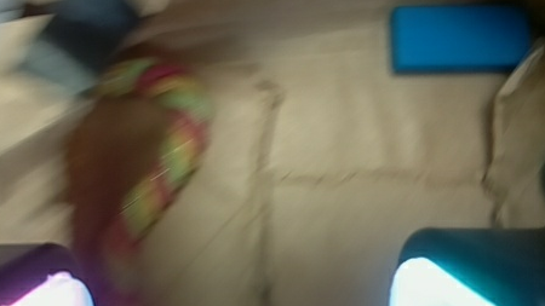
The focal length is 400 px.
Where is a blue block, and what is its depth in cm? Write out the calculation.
Position in the image: (474, 38)
Opposite edges: (391, 38), (529, 38)
Apparent span = 529 - 391 = 138 px
Real span: about 6.4 cm
Depth = focal length * real span / apparent span = 400 * 6.4 / 138 = 18.6 cm
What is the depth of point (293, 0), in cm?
18.4
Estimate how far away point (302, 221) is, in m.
0.184
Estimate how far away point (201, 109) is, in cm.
19.2
